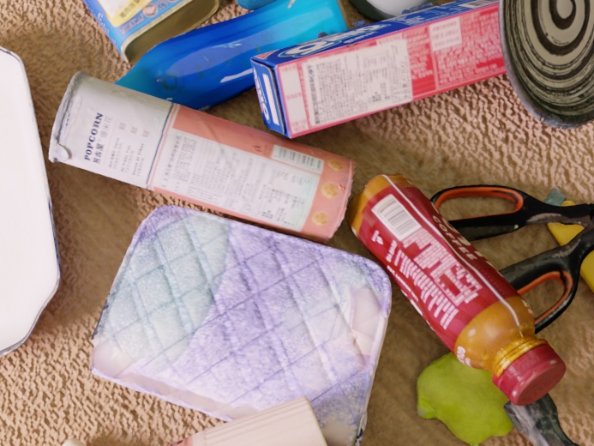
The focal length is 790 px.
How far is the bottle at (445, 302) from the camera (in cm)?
52.8
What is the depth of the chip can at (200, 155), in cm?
58.3
